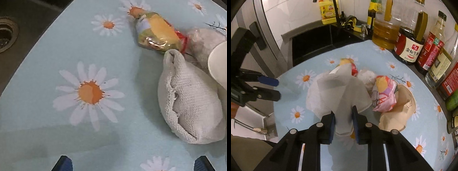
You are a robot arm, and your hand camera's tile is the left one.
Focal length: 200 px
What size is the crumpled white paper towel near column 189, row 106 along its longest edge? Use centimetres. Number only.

9.0

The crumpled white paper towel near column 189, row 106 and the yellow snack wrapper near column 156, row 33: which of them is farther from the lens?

yellow snack wrapper

